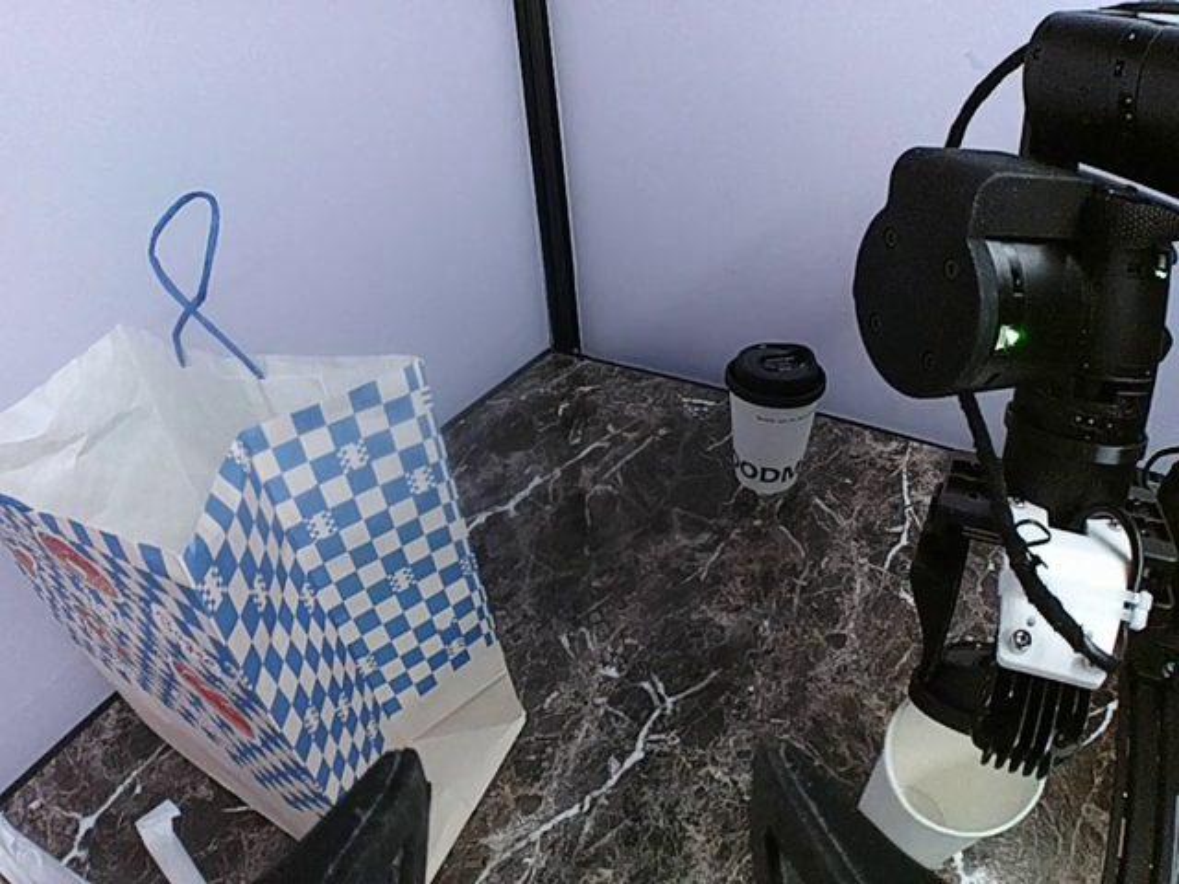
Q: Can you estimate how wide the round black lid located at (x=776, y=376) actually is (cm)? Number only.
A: 8.5
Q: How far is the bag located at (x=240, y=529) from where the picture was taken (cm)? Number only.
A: 18.9
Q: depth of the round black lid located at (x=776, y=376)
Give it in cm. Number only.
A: 50.4
